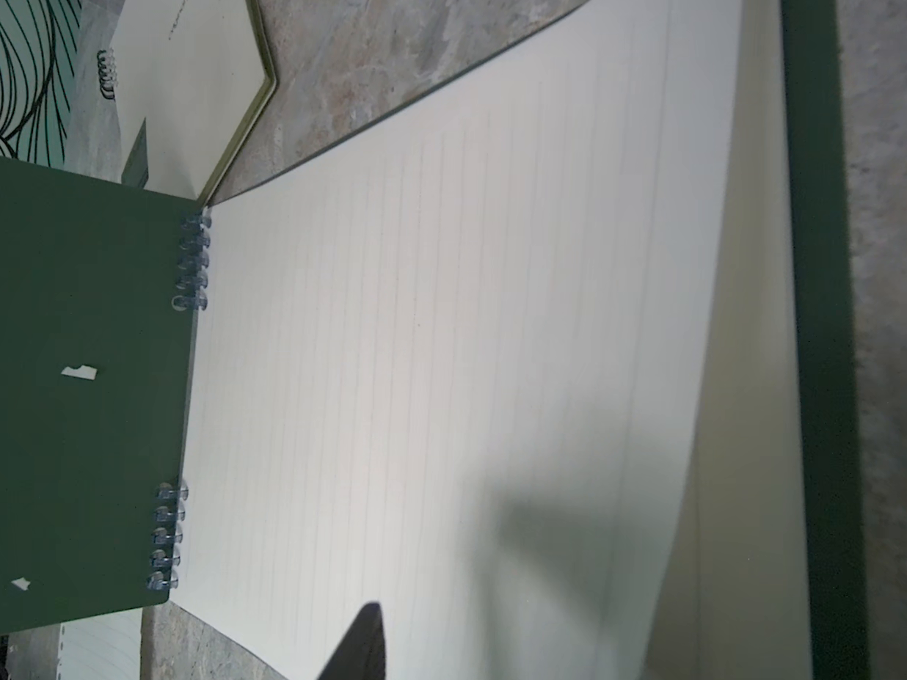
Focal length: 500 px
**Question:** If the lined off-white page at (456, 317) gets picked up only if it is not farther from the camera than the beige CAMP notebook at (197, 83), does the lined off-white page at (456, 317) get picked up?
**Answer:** Yes

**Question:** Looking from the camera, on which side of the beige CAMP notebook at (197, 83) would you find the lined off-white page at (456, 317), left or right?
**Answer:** Right

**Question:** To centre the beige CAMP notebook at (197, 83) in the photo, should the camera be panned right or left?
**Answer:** Left

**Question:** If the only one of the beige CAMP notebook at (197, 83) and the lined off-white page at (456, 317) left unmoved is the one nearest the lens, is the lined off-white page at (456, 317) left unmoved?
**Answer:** Yes

